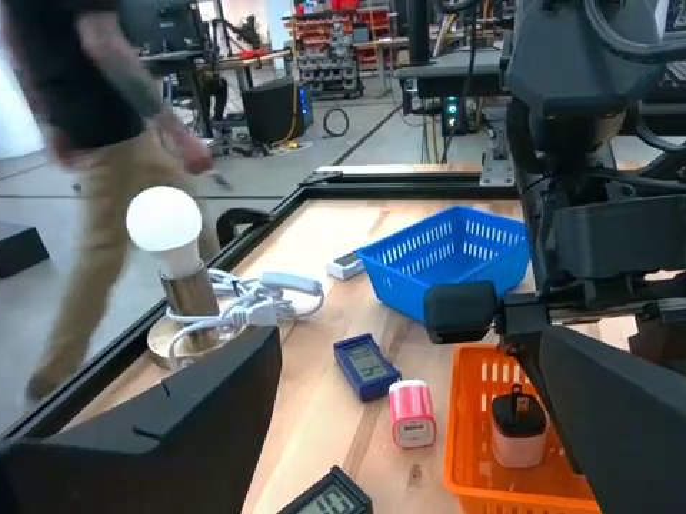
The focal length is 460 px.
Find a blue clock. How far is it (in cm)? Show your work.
Pixel: (369, 370)
Edge pixels: (348, 378), (382, 355)
Span in the image = √((382 − 348)² + (378 − 355)²) = 41 px
Real span ≈ 3.3 cm
Depth = focal length × real span ÷ span in the image = 460 × 3.3 ÷ 41 = 37.0 cm
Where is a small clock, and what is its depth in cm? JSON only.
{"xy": [327, 491], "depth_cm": 27.1}
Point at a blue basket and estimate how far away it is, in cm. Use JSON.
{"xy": [468, 244], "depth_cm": 52.8}
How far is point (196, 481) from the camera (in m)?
0.067
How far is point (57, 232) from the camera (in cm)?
335.0
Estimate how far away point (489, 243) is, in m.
0.502
